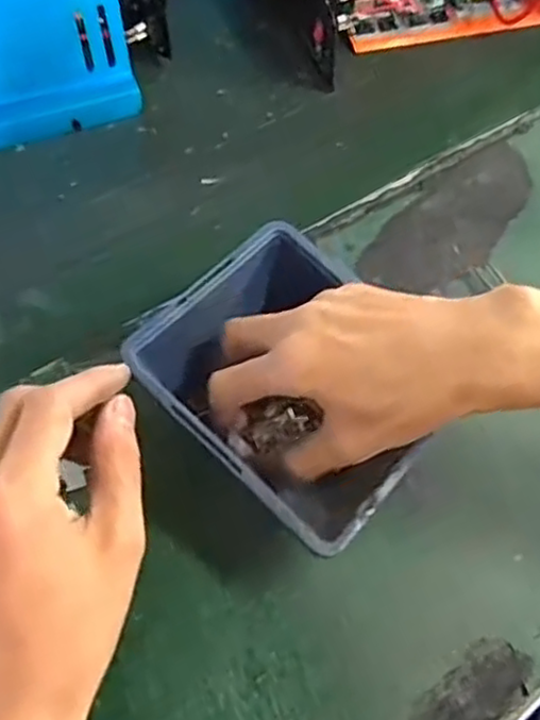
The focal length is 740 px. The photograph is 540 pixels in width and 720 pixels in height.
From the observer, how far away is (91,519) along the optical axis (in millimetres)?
295

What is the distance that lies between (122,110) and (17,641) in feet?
1.27

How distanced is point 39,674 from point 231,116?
0.40 m

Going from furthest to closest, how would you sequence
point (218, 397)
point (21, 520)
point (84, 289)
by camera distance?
point (84, 289) → point (218, 397) → point (21, 520)

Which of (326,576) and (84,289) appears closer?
(326,576)

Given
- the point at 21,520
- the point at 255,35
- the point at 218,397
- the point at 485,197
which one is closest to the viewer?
the point at 21,520

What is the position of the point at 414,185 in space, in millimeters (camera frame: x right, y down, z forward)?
(101, -123, 503)

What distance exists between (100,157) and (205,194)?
0.08 metres

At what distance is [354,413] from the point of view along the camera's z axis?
0.34 m

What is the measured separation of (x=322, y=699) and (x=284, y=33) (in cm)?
47.8

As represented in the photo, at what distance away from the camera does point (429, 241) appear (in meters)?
0.48

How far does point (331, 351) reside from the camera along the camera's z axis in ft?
1.07

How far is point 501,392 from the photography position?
308 millimetres

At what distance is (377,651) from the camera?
0.36m

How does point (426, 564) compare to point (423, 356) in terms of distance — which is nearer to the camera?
point (423, 356)

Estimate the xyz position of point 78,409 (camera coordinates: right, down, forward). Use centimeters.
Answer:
(-7.7, 1.9, 30.4)

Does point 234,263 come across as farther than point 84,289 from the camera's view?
No

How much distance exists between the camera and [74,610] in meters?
0.28

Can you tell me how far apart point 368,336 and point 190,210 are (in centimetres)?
21.9

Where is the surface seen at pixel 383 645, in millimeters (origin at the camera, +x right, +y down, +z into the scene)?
(54, 133, 359)

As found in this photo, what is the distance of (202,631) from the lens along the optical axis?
1.175 ft

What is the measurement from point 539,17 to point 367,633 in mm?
531

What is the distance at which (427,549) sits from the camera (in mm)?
382
